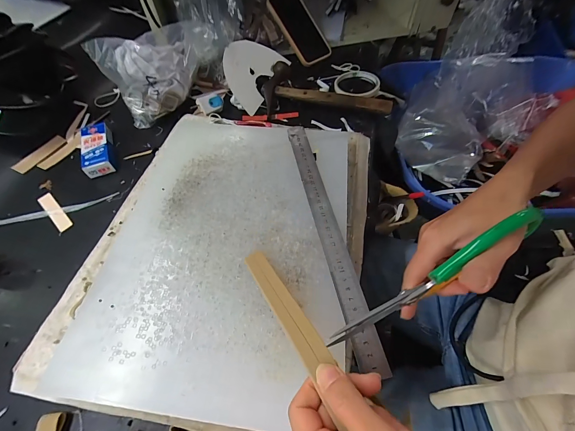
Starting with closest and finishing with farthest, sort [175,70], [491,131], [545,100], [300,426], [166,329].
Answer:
[300,426], [166,329], [175,70], [545,100], [491,131]

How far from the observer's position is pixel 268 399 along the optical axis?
222 millimetres

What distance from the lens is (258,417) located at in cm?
21.6

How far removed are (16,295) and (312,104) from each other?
505 millimetres

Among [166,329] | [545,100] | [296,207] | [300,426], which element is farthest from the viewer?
[545,100]

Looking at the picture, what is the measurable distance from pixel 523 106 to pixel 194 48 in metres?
0.703

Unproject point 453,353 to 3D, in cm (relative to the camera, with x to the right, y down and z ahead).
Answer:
(21.2, 17.7, 35.0)

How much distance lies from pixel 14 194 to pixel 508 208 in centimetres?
61.9

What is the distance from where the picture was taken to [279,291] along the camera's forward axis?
0.813 feet

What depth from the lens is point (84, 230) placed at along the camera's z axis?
1.236 feet

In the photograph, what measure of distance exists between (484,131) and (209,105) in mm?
649

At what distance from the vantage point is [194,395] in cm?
22.6

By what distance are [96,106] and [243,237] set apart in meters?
0.455

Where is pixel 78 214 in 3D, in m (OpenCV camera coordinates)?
(-0.298, -0.002, 0.391)

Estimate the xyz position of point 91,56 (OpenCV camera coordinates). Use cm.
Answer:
(-29.7, -24.1, 41.4)

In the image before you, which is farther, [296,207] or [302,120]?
[302,120]

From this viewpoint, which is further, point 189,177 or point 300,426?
point 189,177

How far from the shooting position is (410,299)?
0.715 feet

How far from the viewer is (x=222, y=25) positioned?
1.676ft

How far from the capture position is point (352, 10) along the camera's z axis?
692 millimetres

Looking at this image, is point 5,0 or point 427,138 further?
point 5,0

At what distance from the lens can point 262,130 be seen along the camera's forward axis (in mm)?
418

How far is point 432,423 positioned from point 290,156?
1.229ft
